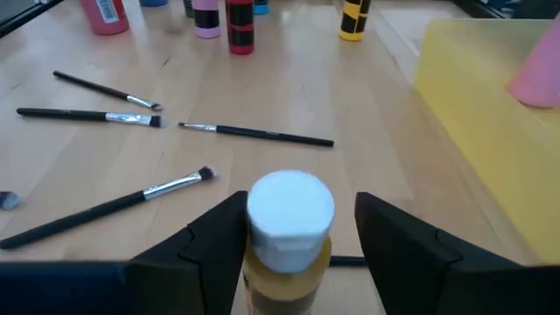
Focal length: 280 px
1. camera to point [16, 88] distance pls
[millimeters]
291 millimeters
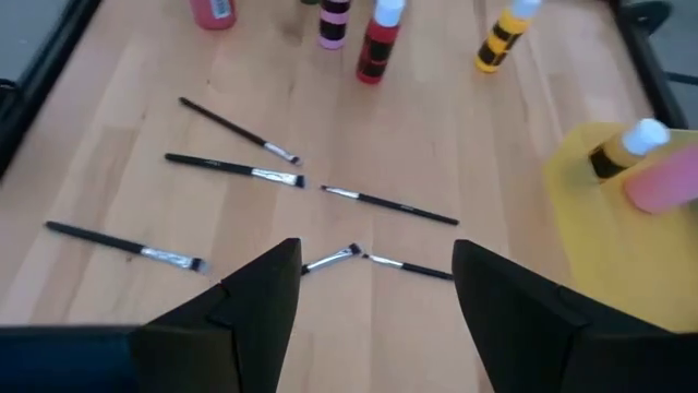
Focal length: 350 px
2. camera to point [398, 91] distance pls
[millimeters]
420 millimeters
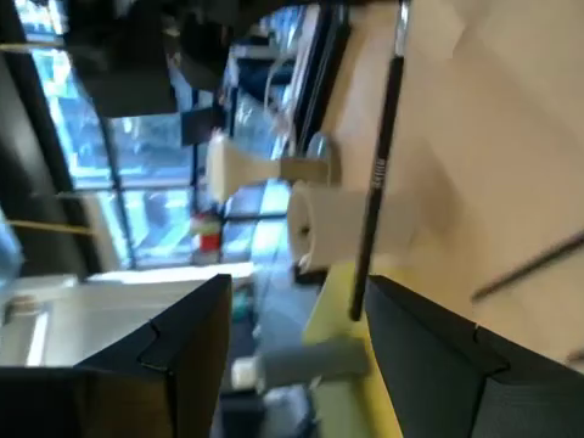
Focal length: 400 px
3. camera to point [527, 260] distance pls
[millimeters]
268 millimeters
